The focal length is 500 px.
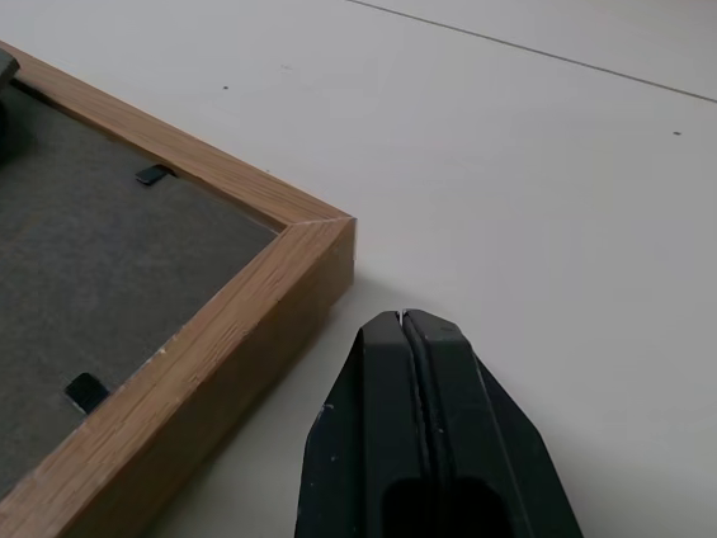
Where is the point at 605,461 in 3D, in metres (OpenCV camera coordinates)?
(0.046, 0.036, 0.092)

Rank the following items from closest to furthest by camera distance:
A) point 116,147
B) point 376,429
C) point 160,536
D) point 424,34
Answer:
point 376,429 < point 160,536 < point 116,147 < point 424,34

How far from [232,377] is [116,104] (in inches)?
3.67

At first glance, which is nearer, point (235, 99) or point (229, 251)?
point (229, 251)

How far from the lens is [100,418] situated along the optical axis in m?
0.075

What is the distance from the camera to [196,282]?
0.100 metres

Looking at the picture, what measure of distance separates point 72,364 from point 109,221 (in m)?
0.037

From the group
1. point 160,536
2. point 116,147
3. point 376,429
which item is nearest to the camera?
point 376,429

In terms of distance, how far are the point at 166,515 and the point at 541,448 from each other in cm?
6.9

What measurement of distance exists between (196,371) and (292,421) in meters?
0.028

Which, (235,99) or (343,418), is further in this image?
(235,99)

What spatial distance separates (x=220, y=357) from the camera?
0.271ft

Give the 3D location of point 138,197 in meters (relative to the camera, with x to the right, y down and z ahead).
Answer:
(-0.052, -0.017, 0.117)

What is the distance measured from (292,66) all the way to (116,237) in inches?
4.18

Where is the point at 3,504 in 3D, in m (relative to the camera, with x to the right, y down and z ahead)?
(-0.049, 0.033, 0.067)

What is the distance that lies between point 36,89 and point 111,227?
0.065m

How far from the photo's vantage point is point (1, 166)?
12.4 centimetres

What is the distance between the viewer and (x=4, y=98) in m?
0.143

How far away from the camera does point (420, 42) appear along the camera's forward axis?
20.0 cm

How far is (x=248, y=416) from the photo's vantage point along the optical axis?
102mm

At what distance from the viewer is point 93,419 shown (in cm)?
7.5

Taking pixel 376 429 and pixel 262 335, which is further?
pixel 262 335

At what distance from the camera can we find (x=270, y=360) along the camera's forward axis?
0.097 m
